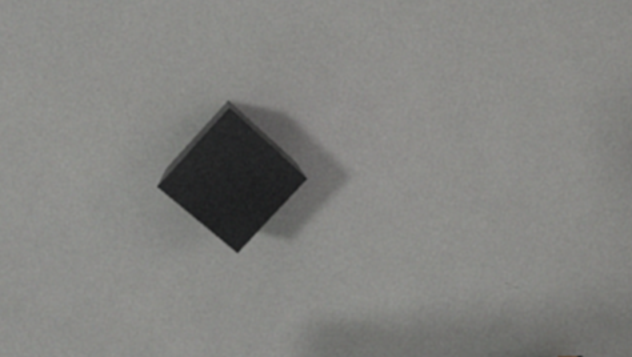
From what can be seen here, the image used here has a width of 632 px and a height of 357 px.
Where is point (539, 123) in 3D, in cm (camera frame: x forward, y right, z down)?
(23.3, 8.8, -2.2)

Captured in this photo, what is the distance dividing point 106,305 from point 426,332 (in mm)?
129

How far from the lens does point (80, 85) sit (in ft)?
0.669

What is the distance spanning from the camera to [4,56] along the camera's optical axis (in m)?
0.198

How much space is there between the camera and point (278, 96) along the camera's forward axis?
0.215 meters

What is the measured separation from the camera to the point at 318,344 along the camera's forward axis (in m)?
0.237

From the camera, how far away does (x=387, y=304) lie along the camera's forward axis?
23.9 centimetres

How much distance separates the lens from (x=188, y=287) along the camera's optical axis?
0.224m

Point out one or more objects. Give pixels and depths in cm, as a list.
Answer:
- cube (232, 177): 18.5 cm

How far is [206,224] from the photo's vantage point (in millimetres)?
186

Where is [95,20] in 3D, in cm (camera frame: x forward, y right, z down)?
(20.1, -7.5, -5.4)

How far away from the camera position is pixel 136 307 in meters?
0.223
